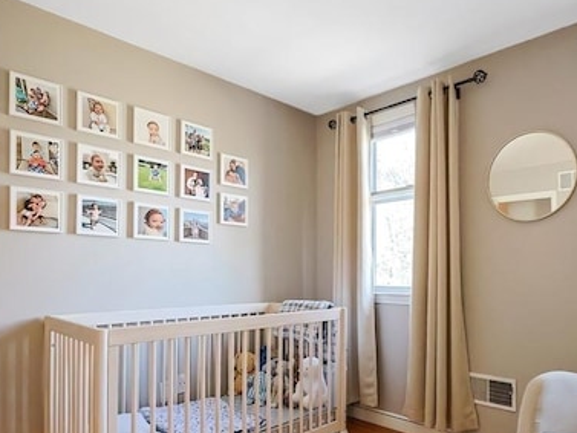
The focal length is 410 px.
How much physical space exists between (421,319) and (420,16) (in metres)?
1.71

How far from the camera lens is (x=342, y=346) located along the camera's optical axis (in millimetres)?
2442

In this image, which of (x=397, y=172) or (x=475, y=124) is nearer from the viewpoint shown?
(x=475, y=124)

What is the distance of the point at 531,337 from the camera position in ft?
6.56

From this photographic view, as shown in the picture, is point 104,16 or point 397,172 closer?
point 104,16

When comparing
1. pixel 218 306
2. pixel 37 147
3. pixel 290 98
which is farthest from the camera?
pixel 290 98

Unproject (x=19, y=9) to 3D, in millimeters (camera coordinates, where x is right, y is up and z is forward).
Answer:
(-1235, 963, 2365)

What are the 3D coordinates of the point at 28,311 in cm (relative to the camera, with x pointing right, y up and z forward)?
(-121, -47, 221)

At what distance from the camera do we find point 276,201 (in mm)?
3224

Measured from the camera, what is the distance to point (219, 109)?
9.83 ft

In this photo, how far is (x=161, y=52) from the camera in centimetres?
276

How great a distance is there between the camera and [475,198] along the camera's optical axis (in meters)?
2.37

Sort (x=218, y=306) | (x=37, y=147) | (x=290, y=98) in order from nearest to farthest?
1. (x=37, y=147)
2. (x=218, y=306)
3. (x=290, y=98)

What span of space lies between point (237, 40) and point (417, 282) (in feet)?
5.79

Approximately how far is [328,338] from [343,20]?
1.77 m

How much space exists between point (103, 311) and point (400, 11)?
2212 millimetres

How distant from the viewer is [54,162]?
2.36 meters

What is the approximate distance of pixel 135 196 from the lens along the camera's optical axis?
2.59 metres

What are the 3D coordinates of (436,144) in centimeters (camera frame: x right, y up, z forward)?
(94, 45, 249)

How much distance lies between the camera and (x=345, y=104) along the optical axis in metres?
3.30

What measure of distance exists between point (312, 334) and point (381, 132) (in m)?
1.57

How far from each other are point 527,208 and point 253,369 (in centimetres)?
190

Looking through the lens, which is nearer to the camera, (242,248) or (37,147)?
(37,147)
